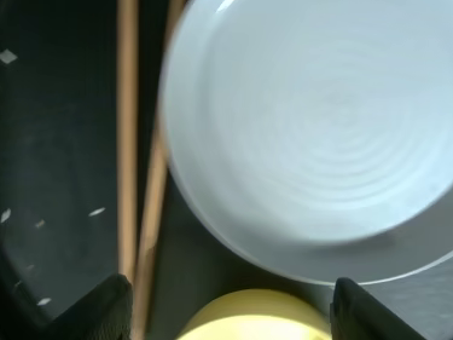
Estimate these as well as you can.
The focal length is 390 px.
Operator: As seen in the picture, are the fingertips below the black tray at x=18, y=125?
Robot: Yes
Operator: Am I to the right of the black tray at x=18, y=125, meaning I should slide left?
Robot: Yes
